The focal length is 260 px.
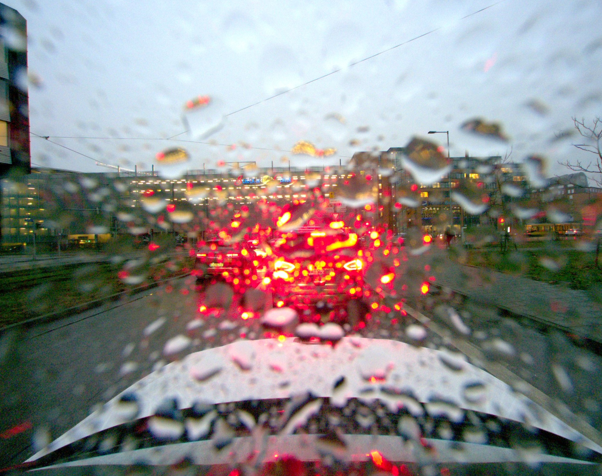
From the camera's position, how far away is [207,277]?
32.7 ft

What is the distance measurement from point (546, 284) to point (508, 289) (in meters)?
1.23

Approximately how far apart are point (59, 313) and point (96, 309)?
611mm

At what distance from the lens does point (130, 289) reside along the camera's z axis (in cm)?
784

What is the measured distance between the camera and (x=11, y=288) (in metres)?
9.21

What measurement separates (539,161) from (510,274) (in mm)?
9202

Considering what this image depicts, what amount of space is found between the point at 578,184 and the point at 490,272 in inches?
162

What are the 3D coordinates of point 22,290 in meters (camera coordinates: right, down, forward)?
(-8.58, 1.59, 8.50)

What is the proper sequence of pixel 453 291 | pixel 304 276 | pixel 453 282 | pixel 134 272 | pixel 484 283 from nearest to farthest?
pixel 304 276
pixel 453 291
pixel 484 283
pixel 453 282
pixel 134 272

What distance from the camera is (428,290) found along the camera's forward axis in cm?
752

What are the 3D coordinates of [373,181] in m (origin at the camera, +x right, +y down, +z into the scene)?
(7.30, -5.60, 26.18)

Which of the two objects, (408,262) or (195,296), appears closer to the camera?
(195,296)

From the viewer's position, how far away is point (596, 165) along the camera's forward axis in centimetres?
822

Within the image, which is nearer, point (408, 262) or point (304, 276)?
point (304, 276)

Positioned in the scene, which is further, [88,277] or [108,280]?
[88,277]

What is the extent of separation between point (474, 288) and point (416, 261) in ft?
21.5

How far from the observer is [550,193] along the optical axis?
30.6 m

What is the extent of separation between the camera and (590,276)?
725cm

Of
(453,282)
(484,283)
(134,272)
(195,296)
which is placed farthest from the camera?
(134,272)

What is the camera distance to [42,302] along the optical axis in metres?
6.51

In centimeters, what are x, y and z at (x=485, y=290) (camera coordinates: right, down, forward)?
(473, 132, 655)

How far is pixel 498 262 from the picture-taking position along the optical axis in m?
11.4

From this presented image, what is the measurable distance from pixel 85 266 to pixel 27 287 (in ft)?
32.4
